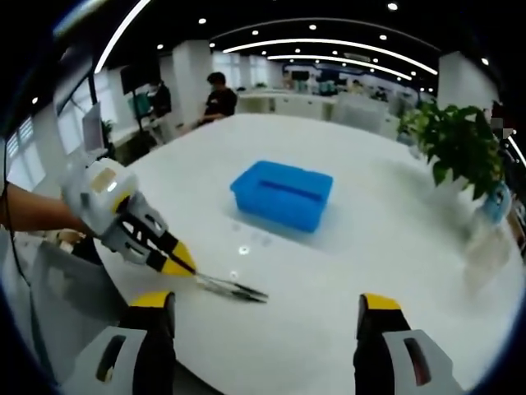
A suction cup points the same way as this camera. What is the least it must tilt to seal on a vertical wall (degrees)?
38°

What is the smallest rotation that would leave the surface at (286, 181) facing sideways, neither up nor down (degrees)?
13°

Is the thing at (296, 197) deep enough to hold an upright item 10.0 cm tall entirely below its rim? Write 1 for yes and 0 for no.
0

